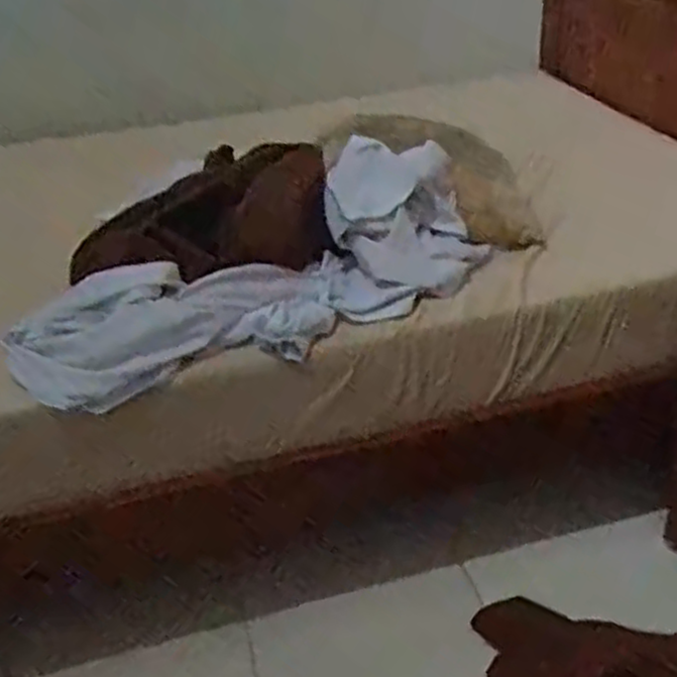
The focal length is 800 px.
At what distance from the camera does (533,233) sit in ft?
4.405

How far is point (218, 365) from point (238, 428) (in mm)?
93

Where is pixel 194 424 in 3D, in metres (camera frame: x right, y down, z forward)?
(-0.201, 0.119, 1.112)

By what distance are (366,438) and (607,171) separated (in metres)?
0.768

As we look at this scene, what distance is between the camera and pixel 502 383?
49.29 inches

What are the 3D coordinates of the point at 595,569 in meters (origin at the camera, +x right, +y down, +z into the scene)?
(0.451, 0.405, 1.390)

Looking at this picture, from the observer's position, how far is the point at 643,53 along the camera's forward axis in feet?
5.362

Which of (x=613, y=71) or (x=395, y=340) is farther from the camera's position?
(x=613, y=71)

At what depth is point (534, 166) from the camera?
1572 millimetres

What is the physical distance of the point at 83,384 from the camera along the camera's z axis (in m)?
1.071

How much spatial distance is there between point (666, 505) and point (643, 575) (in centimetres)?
13.1

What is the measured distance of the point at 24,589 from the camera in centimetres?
109.4

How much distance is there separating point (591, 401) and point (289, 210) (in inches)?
23.04

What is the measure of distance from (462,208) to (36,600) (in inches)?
34.73

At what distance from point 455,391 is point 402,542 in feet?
0.922

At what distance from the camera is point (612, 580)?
1387 millimetres

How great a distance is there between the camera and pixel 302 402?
1.148m

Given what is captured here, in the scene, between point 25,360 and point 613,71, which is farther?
point 613,71

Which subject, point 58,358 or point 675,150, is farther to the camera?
point 675,150

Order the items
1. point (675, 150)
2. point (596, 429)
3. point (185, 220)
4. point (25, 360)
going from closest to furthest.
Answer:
point (25, 360), point (185, 220), point (596, 429), point (675, 150)

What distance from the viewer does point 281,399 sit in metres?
1.132

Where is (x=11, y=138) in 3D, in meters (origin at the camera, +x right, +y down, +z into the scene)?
(-0.403, -0.246, 0.994)

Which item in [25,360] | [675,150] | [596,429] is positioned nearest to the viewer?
[25,360]
